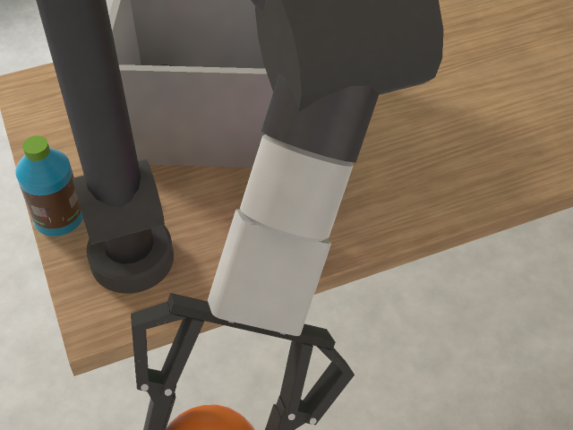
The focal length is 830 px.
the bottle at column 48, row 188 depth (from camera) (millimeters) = 1004
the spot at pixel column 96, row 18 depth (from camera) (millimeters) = 743
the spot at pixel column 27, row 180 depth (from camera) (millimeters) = 1001
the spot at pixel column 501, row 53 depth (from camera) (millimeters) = 1306
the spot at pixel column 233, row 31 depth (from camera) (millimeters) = 1208
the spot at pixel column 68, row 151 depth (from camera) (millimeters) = 1169
